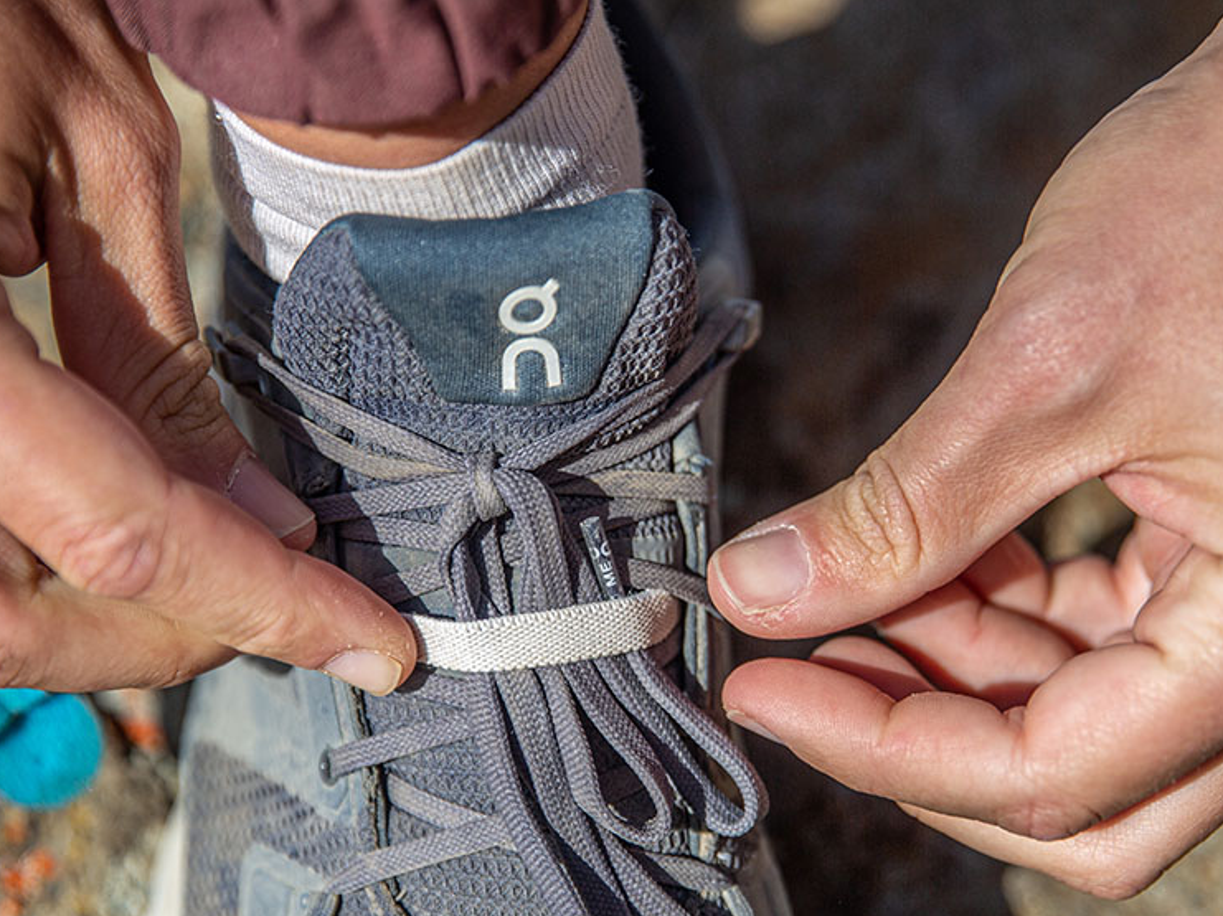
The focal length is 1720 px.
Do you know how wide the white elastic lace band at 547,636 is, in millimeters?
9 millimeters
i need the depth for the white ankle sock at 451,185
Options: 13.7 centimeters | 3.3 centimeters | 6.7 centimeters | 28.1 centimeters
28.1 centimeters
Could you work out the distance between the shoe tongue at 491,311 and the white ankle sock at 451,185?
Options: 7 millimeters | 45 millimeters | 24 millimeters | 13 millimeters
24 millimeters
